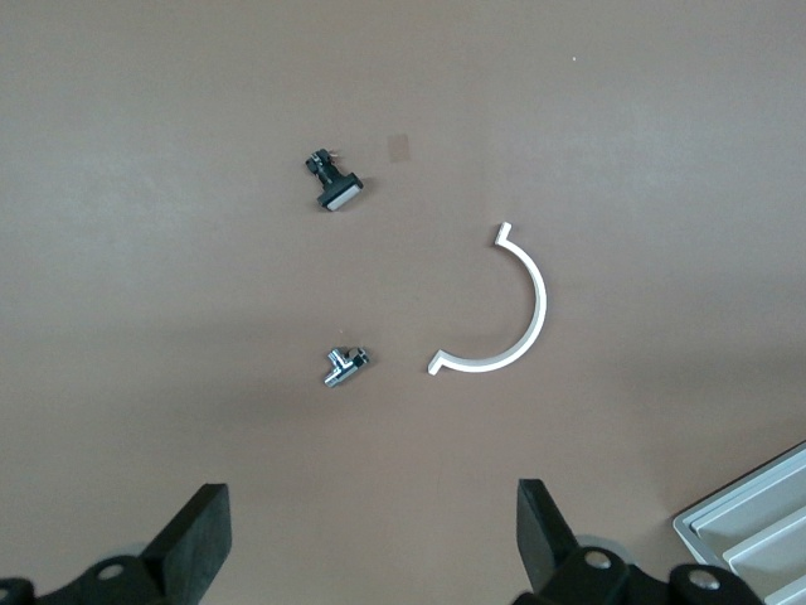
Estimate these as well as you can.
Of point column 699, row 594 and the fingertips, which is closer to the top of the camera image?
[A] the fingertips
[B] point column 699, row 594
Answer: A
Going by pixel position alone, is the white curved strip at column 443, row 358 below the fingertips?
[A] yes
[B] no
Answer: B
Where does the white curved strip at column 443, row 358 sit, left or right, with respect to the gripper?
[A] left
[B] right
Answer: B
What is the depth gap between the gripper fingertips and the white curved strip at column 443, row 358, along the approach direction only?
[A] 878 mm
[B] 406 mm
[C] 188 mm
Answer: B
